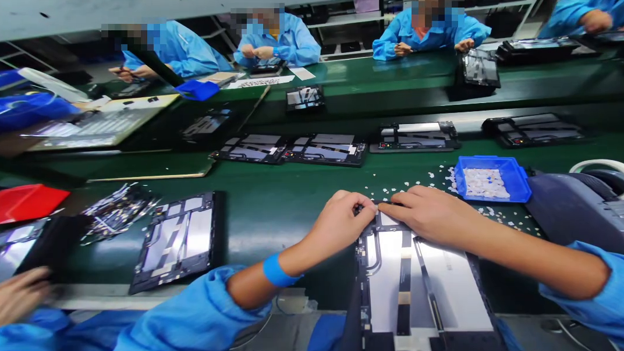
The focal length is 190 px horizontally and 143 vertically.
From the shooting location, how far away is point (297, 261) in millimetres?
255

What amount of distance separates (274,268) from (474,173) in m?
0.488

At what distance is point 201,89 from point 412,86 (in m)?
0.959

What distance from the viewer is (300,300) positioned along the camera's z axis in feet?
1.235

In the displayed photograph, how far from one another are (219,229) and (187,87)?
92.2 centimetres

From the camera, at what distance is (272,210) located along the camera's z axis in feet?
1.704

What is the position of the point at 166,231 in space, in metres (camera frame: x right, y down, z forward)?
(-0.327, 0.173, 0.572)

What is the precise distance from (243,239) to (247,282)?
25.8 cm

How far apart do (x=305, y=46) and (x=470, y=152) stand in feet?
3.733

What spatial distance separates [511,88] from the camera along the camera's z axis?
1.600ft

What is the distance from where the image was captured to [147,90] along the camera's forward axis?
1341 millimetres

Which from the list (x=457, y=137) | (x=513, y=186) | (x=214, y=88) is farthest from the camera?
(x=214, y=88)

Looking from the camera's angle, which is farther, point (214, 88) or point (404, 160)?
point (214, 88)

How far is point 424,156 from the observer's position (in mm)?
461

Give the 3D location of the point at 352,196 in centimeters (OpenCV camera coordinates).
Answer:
(6.9, 4.5, 30.1)

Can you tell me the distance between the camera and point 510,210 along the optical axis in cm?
30.7

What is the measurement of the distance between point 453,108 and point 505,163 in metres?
0.367

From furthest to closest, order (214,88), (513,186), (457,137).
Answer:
1. (214,88)
2. (457,137)
3. (513,186)

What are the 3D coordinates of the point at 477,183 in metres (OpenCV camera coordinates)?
(0.398, 0.029, 0.358)

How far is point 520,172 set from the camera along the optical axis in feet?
0.943

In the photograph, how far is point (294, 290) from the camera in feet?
1.279

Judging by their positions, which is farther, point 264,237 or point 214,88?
point 214,88
